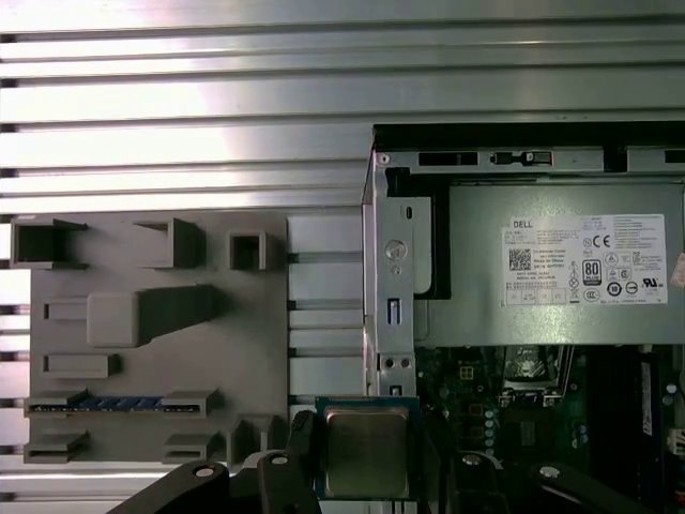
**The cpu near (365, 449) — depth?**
146 millimeters

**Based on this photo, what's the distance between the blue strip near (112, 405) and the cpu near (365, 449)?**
275 millimeters

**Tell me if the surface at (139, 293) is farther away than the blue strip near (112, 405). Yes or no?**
no

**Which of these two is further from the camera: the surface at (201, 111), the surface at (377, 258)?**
the surface at (201, 111)

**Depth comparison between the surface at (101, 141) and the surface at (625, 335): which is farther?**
the surface at (101, 141)

